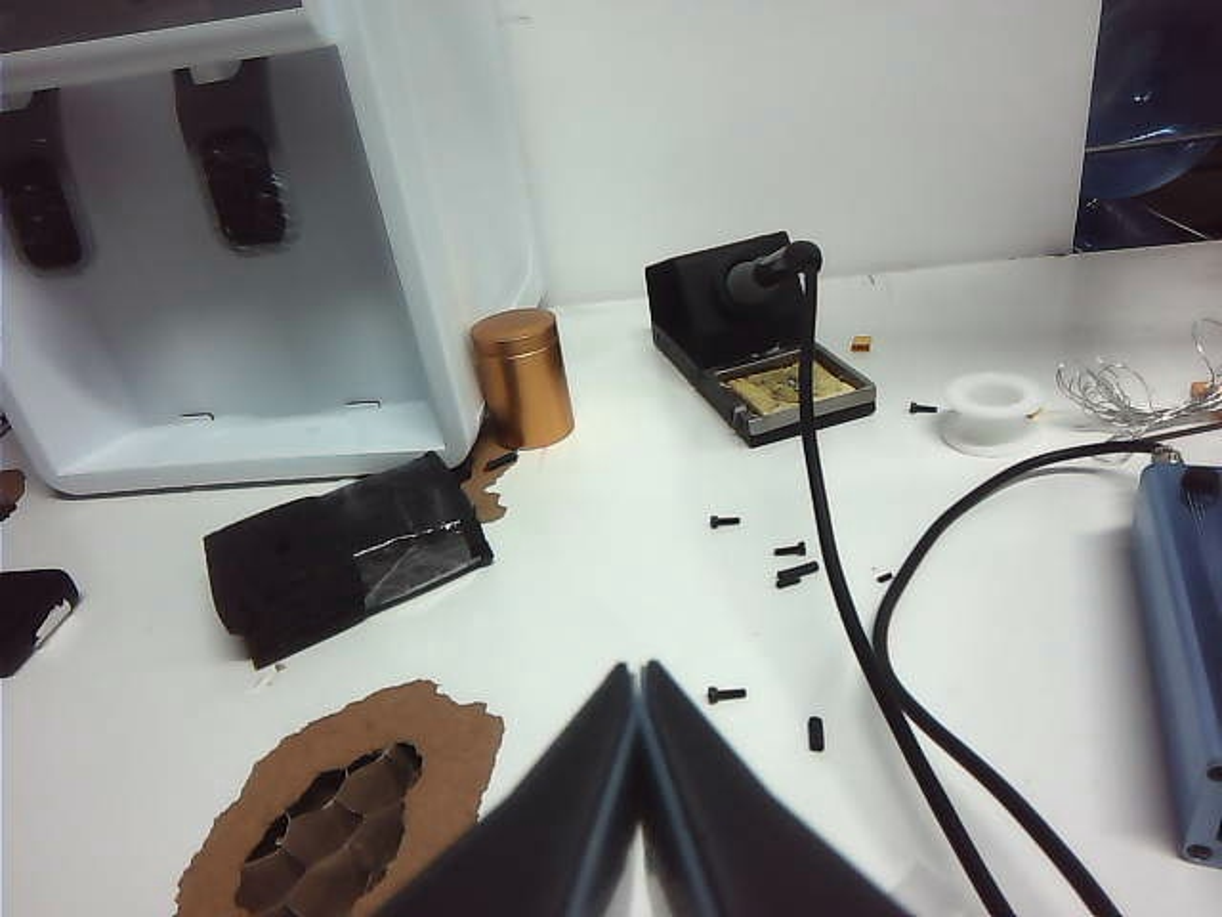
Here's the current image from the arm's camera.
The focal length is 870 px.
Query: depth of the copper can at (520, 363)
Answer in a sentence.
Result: The distance between the lens and the copper can at (520, 363) is 447 mm.
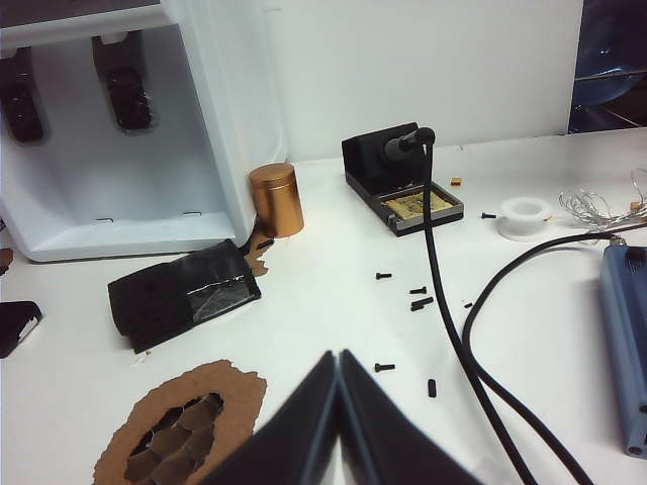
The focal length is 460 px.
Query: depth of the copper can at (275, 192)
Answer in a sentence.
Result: The distance between the lens and the copper can at (275, 192) is 447 mm.
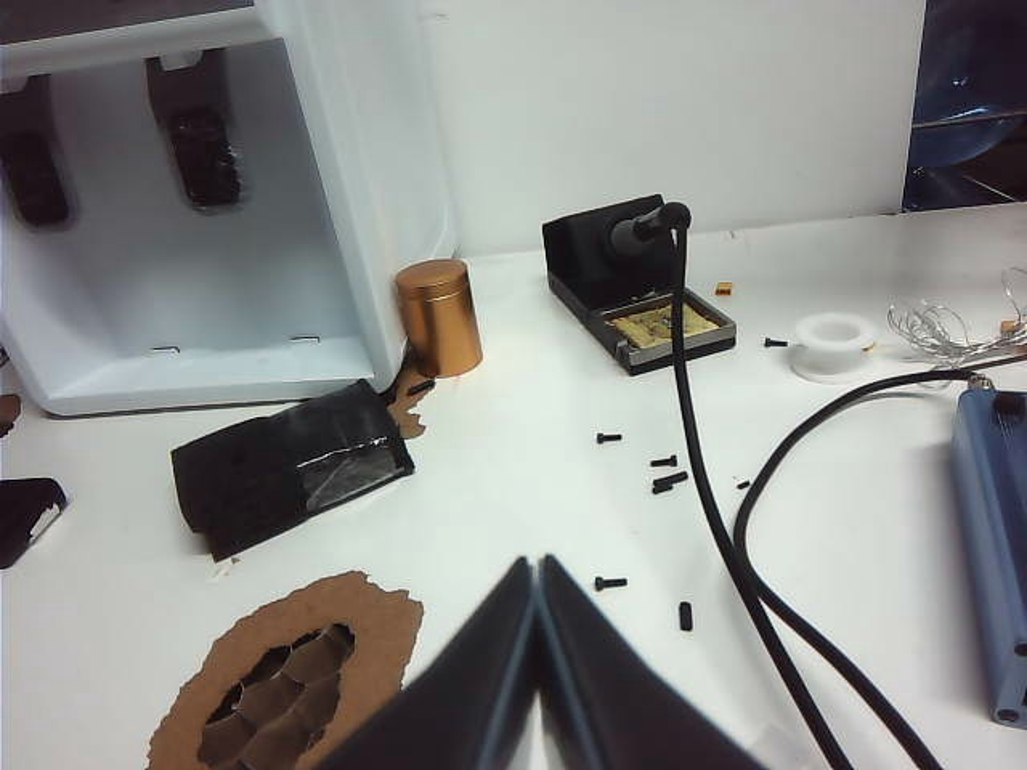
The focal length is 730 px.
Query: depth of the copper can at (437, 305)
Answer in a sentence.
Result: The distance between the lens and the copper can at (437, 305) is 447 mm.
